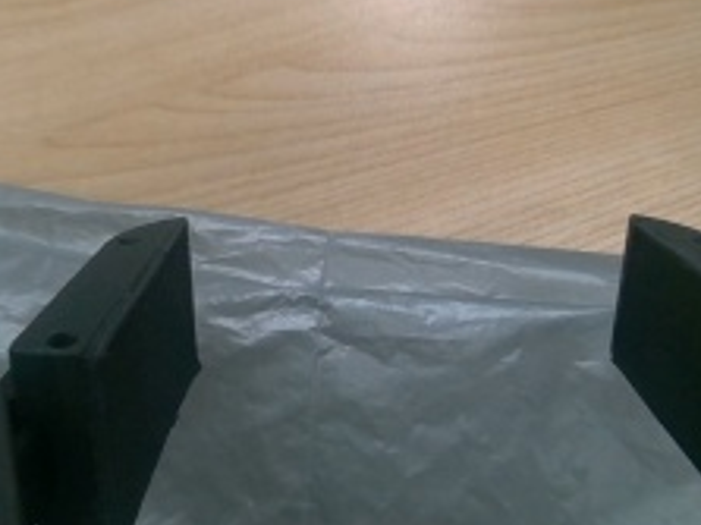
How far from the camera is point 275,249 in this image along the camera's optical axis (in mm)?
162

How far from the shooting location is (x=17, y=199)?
0.544 feet

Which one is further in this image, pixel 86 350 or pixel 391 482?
pixel 391 482

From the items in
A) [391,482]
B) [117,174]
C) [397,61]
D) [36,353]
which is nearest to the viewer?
[36,353]

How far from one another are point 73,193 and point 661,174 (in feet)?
0.485

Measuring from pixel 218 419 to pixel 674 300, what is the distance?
0.096 metres

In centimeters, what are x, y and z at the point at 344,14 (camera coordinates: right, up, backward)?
(-0.2, 7.4, -19.8)

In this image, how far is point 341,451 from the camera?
0.147m

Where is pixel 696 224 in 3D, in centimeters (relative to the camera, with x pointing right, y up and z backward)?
(8.5, 0.9, -16.9)

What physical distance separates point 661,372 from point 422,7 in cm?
14.4

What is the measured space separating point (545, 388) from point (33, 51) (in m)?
0.160

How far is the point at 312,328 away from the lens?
15.5 cm

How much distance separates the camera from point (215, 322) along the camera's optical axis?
0.155 metres

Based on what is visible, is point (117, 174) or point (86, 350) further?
point (117, 174)

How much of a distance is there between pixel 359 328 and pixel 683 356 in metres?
0.079

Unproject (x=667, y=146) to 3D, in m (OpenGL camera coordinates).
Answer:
(0.084, 0.031, -0.181)

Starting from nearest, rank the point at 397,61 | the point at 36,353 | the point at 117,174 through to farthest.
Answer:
the point at 36,353 < the point at 117,174 < the point at 397,61

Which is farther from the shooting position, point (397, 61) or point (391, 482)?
point (397, 61)

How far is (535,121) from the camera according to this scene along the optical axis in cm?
18.3

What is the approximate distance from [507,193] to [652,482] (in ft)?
0.237

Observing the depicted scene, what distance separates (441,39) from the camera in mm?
196

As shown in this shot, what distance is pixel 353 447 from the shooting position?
0.482 ft

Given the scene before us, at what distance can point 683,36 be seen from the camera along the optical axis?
20.3 centimetres
